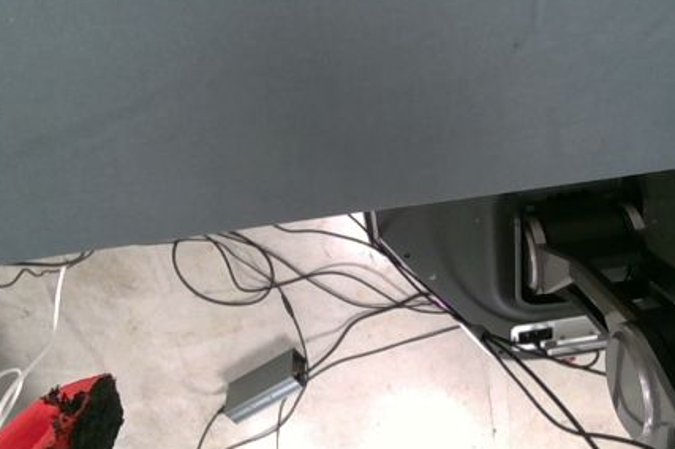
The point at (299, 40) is 0 in above the tabletop.
